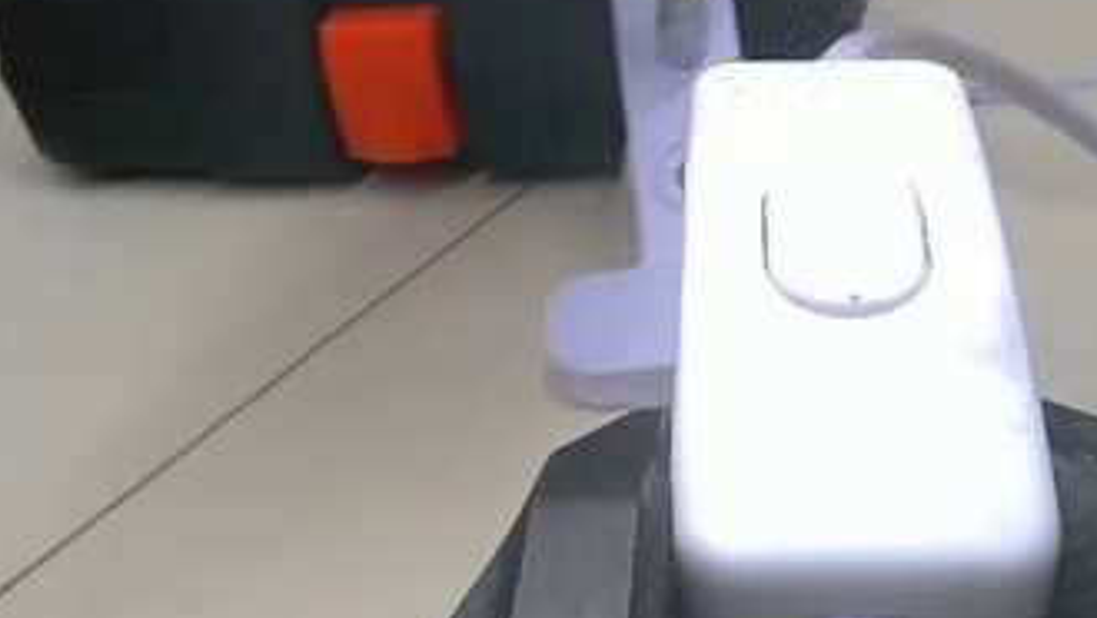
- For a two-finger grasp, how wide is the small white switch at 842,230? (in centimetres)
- Around 1.1 cm across.
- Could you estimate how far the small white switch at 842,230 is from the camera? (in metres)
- 0.093 m.
